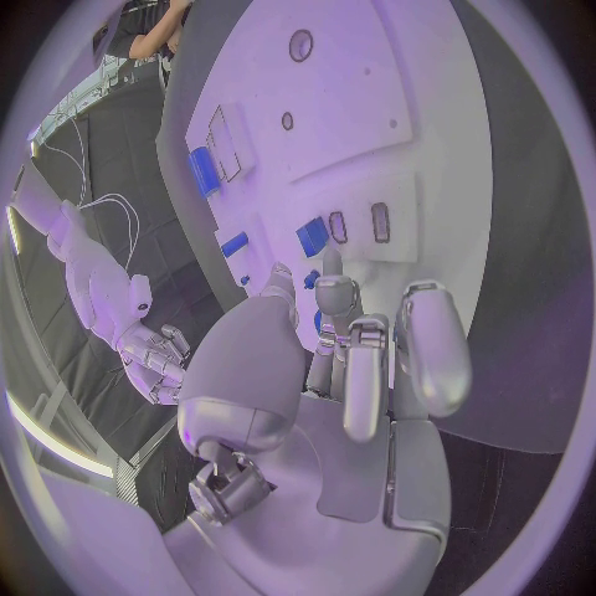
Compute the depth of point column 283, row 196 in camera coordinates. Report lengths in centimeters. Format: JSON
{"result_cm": 16.0}
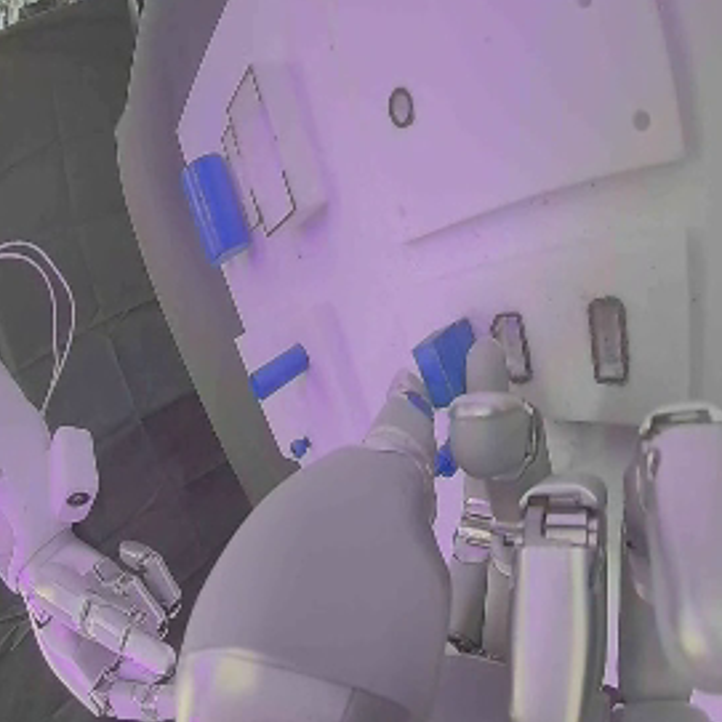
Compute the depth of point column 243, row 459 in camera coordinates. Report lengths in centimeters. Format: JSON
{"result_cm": 56.5}
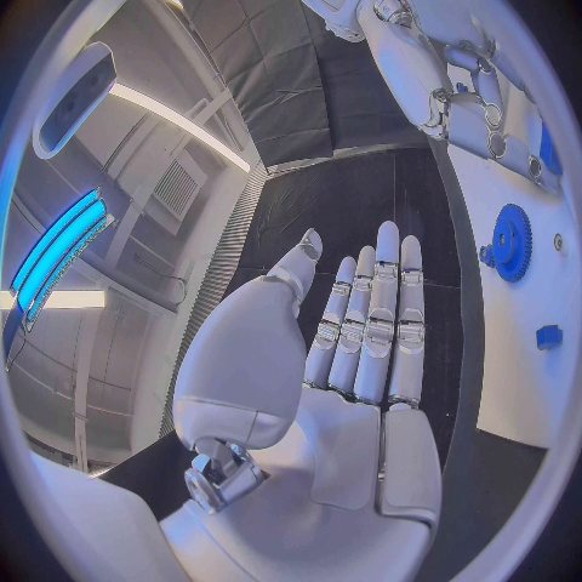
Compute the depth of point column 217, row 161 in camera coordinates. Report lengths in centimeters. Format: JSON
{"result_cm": 188.7}
